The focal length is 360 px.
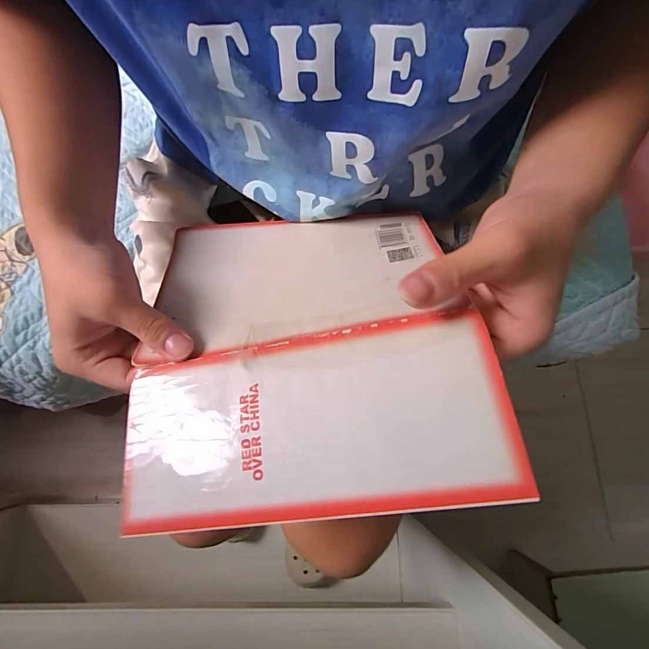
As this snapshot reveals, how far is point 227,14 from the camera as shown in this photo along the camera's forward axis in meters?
0.194

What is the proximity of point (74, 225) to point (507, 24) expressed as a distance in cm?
26.4

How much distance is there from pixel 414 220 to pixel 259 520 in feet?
0.809

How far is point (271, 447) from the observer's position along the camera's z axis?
0.616ft

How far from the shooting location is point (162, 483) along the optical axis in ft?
0.624

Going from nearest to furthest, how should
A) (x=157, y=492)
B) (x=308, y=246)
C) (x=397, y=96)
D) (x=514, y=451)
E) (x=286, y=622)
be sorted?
(x=514, y=451) → (x=157, y=492) → (x=397, y=96) → (x=308, y=246) → (x=286, y=622)

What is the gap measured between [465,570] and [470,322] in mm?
391

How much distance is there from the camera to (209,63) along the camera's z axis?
20.8 centimetres

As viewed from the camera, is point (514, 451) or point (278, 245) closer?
point (514, 451)

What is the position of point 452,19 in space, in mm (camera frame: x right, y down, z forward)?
(60, -143, 182)

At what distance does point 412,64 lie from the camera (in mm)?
199

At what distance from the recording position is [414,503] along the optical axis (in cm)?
16.4

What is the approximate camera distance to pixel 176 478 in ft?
0.624

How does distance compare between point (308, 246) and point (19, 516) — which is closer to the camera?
point (308, 246)

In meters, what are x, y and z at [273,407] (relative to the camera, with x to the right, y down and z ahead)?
(-0.029, 0.047, 0.197)

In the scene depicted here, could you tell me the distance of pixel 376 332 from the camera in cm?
20.4

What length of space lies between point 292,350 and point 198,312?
88 mm

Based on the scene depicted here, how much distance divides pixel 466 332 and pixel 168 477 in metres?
0.179

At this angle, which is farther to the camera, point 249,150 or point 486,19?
point 249,150

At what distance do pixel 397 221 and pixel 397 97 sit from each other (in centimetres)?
10.4

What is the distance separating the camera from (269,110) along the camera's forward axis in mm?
227

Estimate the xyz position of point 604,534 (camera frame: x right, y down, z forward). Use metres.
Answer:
(0.689, 0.521, 0.891)

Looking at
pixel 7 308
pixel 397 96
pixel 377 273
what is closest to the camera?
pixel 397 96
